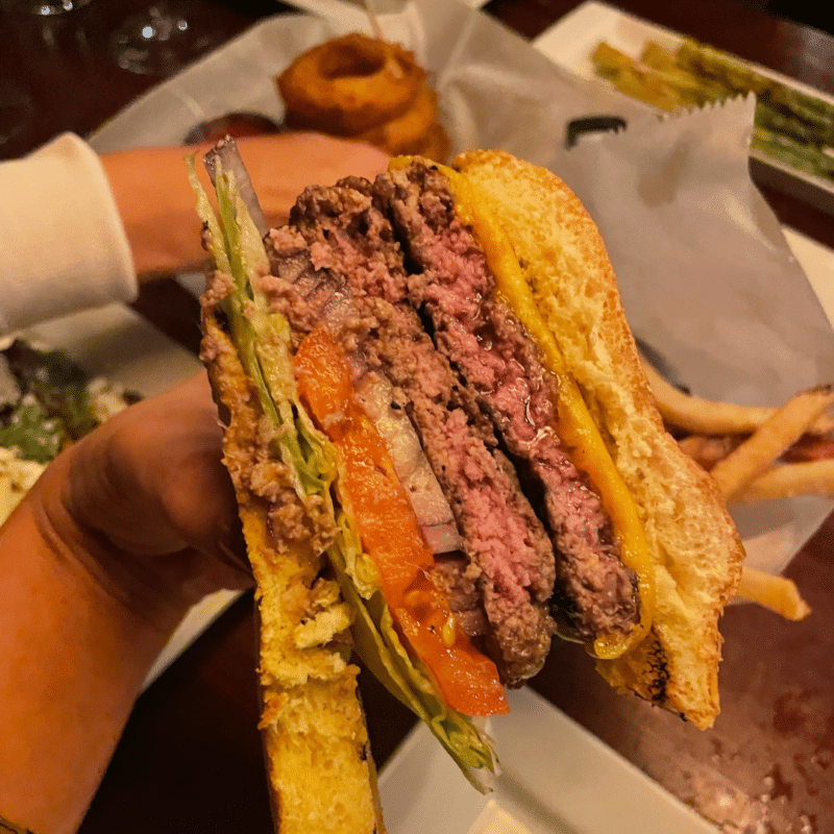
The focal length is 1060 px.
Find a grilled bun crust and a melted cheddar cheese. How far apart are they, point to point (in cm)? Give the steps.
Grilled bun crust: pixel (628, 435), depth: about 19.9 cm
Melted cheddar cheese: pixel (566, 405), depth: about 19.9 cm
Gap across the image: about 1.3 cm
Depth gap = 19.9 - 19.9 = 0.0 cm
Straight-line distance = sqrt(gap across the image^2 + depth gap^2) = sqrt(1.3^2 + 0.0^2) = 1.3 cm
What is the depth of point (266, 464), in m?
0.184
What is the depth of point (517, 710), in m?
0.253
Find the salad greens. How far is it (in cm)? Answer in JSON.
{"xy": [324, 477], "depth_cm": 18.2}
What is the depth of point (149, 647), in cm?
26.0
